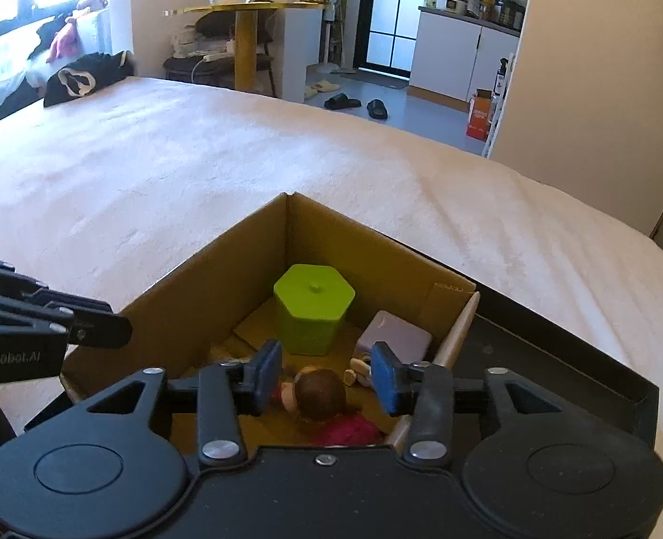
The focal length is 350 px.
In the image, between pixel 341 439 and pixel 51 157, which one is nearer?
pixel 341 439

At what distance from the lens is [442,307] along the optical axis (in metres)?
0.228

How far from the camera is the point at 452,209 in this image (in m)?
0.474

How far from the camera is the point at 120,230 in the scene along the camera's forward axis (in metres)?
0.371

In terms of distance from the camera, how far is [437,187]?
1.689 ft

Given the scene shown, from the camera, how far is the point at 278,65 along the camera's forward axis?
1.648m

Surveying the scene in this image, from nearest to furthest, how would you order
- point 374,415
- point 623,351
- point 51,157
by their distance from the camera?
point 374,415 → point 623,351 → point 51,157

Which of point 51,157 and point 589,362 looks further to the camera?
point 51,157

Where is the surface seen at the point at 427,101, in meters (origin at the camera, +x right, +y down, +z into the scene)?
(0.781, -1.349, 2.537)

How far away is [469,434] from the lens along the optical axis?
8.29 inches

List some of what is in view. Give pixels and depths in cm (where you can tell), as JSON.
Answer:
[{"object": "green container", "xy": [314, 308], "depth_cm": 23.9}, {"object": "brown-haired doll", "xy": [318, 396], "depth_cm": 19.8}, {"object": "yellow round table", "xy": [245, 13]}, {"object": "box", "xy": [231, 273], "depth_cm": 24.2}]

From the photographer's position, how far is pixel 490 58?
2096 mm

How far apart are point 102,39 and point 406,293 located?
2344mm

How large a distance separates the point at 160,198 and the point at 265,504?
45.9 centimetres

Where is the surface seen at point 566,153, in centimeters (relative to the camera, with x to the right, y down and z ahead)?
(104.7, -50.7, 125.1)

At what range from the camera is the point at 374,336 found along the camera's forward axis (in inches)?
9.19

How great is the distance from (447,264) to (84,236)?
44.2 centimetres

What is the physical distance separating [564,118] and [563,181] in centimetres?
29.6
